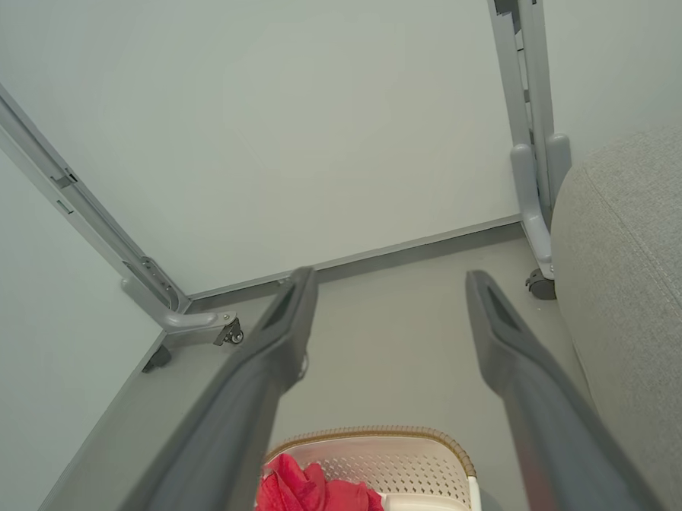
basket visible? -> Yep
